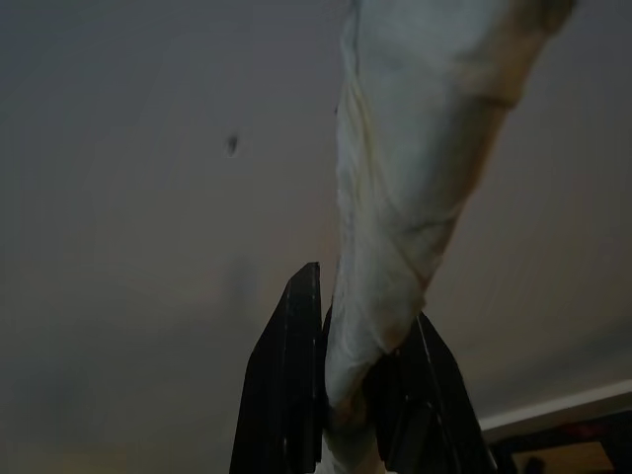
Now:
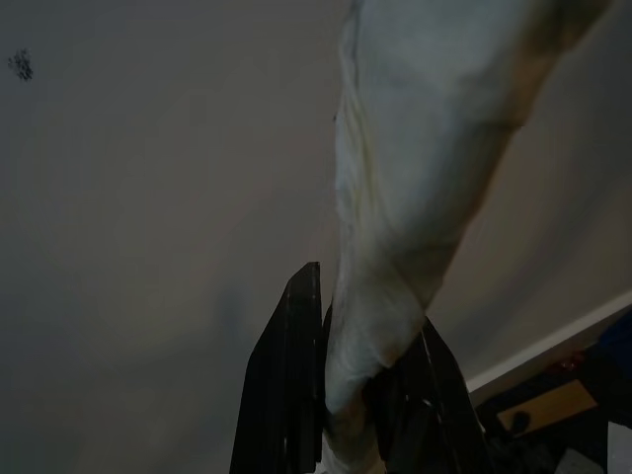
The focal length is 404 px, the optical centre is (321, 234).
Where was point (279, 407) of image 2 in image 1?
on the gripper
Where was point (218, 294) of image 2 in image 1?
hidden
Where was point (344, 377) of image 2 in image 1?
moved
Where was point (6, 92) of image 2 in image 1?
[208, 106]
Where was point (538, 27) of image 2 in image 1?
on the gripper
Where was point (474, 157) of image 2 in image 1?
on the gripper
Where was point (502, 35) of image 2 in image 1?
on the gripper
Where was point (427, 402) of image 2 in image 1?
on the gripper
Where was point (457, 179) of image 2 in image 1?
on the gripper
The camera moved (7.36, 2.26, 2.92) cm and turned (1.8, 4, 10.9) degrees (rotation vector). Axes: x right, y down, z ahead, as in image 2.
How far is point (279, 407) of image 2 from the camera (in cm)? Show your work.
Match in image 1: it moves with the camera, so can't triangulate
Depth by eye ~ 6.4 cm
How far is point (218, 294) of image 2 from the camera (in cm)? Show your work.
Match in image 1: hidden, so can't triangulate
Depth by eye ~ 35.6 cm
